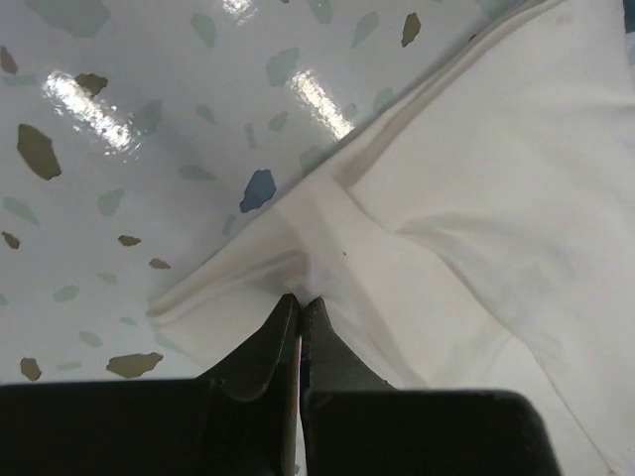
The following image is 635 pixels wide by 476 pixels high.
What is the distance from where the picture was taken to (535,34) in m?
0.166

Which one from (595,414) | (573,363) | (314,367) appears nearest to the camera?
(314,367)

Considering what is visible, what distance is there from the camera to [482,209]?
19.6 centimetres

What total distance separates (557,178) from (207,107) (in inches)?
6.81

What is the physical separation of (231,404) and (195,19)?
145 millimetres

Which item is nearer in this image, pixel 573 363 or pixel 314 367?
pixel 314 367

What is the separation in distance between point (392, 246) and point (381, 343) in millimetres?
58

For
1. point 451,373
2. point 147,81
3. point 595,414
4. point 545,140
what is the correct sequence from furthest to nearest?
point 595,414, point 451,373, point 545,140, point 147,81

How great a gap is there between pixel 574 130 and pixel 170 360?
0.232m

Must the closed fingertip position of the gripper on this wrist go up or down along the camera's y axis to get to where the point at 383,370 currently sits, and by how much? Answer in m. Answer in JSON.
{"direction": "down", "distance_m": 0.050}

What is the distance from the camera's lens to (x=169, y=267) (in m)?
0.176

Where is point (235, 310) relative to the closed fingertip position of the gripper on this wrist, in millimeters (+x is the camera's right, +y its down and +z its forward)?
(-35, 10, 42)

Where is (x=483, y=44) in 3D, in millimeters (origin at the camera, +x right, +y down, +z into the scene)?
(68, -84, 163)

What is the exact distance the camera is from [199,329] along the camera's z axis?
0.191 metres

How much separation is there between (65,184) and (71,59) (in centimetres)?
4.8

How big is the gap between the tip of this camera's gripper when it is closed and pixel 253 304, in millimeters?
50

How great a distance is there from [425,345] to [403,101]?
134 mm

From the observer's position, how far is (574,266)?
223mm

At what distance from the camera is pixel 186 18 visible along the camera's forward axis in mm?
140

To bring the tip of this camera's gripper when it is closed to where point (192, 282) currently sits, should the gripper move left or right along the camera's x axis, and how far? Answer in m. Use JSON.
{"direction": "left", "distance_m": 0.053}

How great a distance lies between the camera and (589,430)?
29.1cm

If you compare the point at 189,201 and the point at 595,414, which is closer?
the point at 189,201

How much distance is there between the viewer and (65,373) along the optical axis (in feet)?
0.614

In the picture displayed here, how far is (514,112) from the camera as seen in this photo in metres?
0.178

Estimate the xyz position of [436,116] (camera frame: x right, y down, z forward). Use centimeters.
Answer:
(5.0, -5.6, 17.2)

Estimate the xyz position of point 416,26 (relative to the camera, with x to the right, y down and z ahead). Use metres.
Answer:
(0.037, -0.087, 0.156)

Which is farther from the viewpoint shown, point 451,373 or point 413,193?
point 451,373
